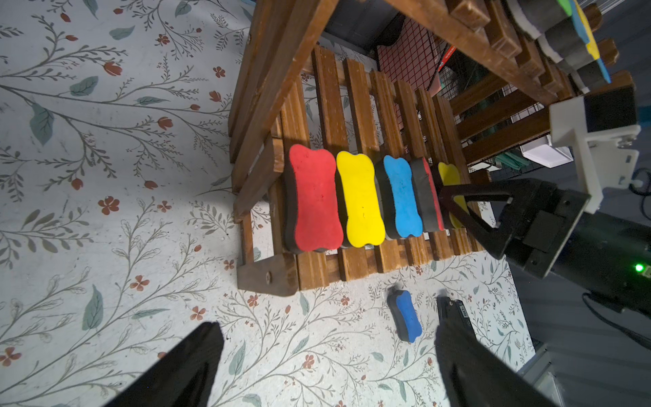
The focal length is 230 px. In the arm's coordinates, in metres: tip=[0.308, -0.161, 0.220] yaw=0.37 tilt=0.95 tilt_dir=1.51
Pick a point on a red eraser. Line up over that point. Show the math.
Red eraser: at (315, 232)
Spot straight below the gripper: (236, 310)
Offset right in the picture ≈ 0.013 m
Offset up in the picture ≈ 0.050 m
Picture right, in the arm's axes = (cos(yaw), sin(yaw)) = (cos(0.37), sin(0.37)) = (0.932, 0.362)
Picture up, in the arm's axes = (-sin(yaw), cos(yaw)) = (-0.362, 0.932)
Move = offset right × picture right + offset up × picture up = 0.013 × (0.932, 0.362) + 0.050 × (-0.362, 0.932) = (-0.006, 0.051) m
New position = tip + move = (0.308, -0.161) + (-0.006, 0.051) = (0.302, -0.110) m
Length of the move = √((-0.006)² + 0.051²) = 0.051 m
Lined up to begin with (within 0.02 m)? 0.051 ≥ 0.02, so no
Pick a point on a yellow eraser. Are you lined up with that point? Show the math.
Yellow eraser: at (365, 226)
Spot straight below the gripper: (236, 310)
Offset right in the picture ≈ 0.055 m
Offset up in the picture ≈ 0.058 m
Picture right, in the arm's axes = (cos(yaw), sin(yaw)) = (cos(0.37), sin(0.37)) = (0.932, 0.362)
Picture up, in the arm's axes = (-sin(yaw), cos(yaw)) = (-0.362, 0.932)
Move = offset right × picture right + offset up × picture up = 0.055 × (0.932, 0.362) + 0.058 × (-0.362, 0.932) = (0.030, 0.074) m
New position = tip + move = (0.308, -0.161) + (0.030, 0.074) = (0.338, -0.087) m
Length of the move = √(0.030² + 0.074²) = 0.080 m
Lined up (within 0.02 m)? 0.080 ≥ 0.02, so no
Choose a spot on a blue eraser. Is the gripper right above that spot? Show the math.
Blue eraser: at (401, 306)
Spot straight below the gripper: (236, 310)
Offset right in the picture ≈ 0.241 m
Offset up in the picture ≈ -0.002 m
Picture right, in the arm's axes = (cos(yaw), sin(yaw)) = (cos(0.37), sin(0.37)) = (0.932, 0.362)
Picture up, in the arm's axes = (-sin(yaw), cos(yaw)) = (-0.362, 0.932)
Move = offset right × picture right + offset up × picture up = 0.241 × (0.932, 0.362) + (-0.002) × (-0.362, 0.932) = (0.225, 0.085) m
New position = tip + move = (0.308, -0.161) + (0.225, 0.085) = (0.533, -0.076) m
Length of the move = √(0.225² + 0.085²) = 0.241 m
Lined up (within 0.02 m)? 0.241 ≥ 0.02, so no
